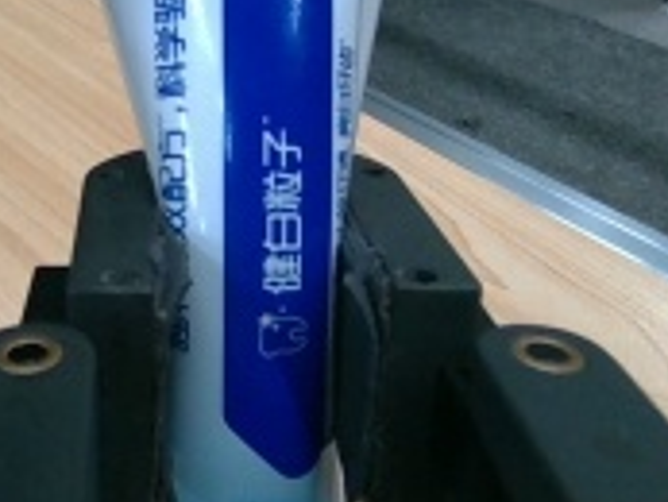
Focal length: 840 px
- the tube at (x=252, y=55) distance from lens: 7.8 centimetres
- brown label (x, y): not in the image
